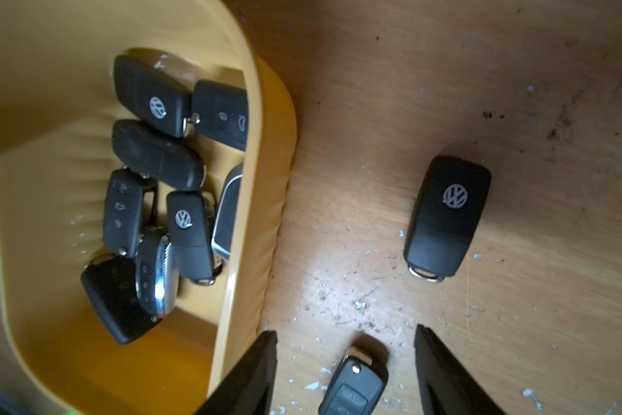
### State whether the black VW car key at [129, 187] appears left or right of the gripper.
left

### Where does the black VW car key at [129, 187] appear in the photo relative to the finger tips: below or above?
above

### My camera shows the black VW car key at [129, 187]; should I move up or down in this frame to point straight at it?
up

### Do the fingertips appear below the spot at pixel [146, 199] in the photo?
yes

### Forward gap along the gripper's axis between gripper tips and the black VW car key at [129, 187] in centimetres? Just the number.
9.7

